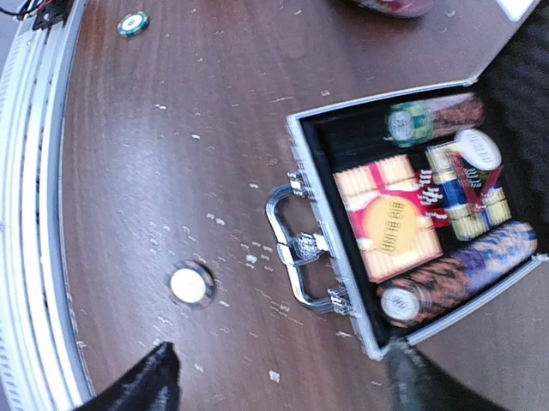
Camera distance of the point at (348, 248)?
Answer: 20.6 centimetres
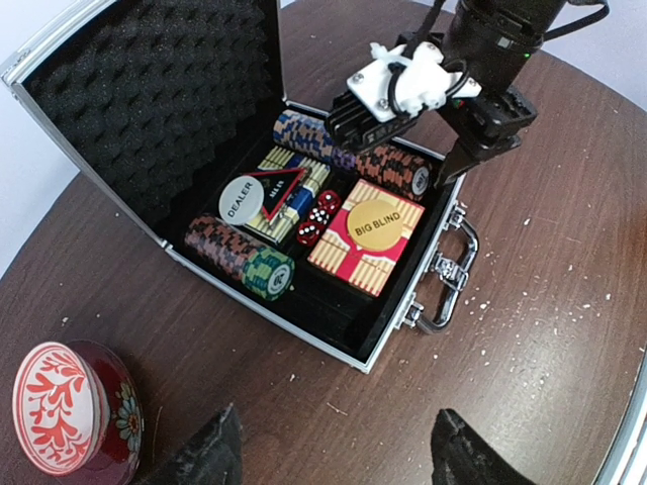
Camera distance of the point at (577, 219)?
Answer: 29.8 centimetres
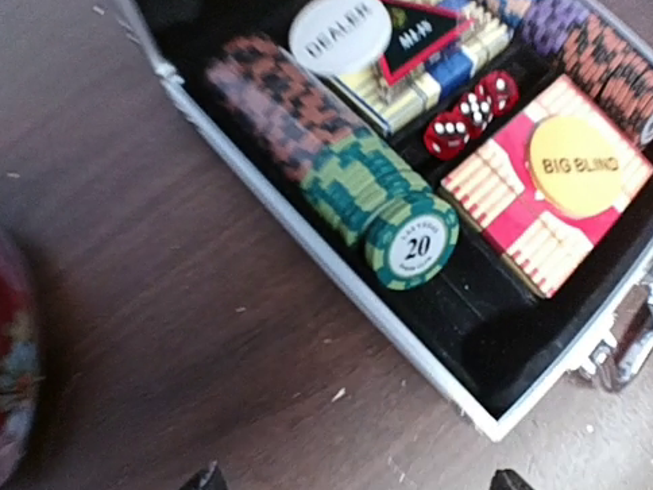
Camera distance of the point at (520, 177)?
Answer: 17.8 centimetres
